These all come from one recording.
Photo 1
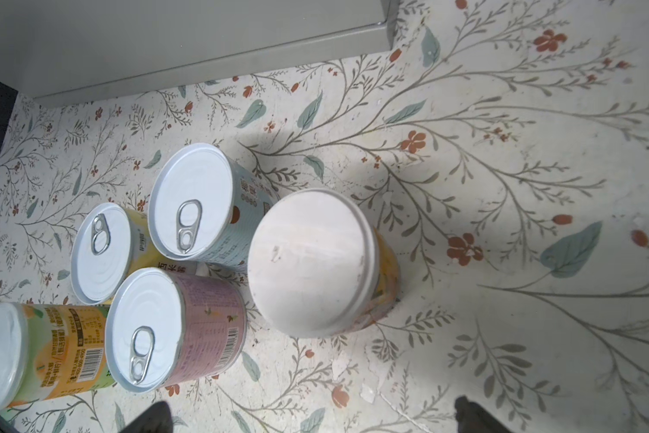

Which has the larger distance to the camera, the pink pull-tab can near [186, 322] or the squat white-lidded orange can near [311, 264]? My answer is the pink pull-tab can.
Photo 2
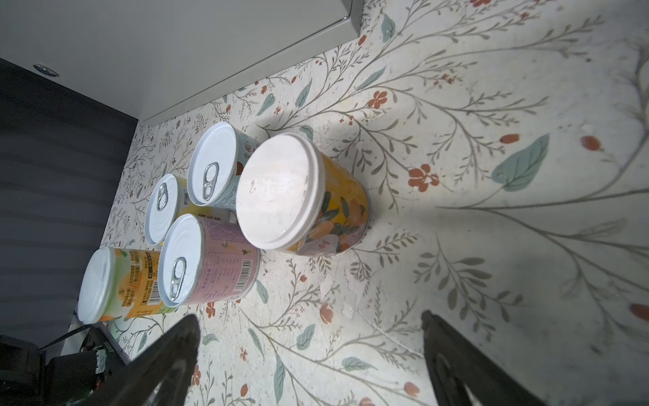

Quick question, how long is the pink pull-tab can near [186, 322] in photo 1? Roughly 0.096 m.
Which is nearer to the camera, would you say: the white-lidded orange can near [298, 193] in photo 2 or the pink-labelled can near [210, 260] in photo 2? The white-lidded orange can is nearer.
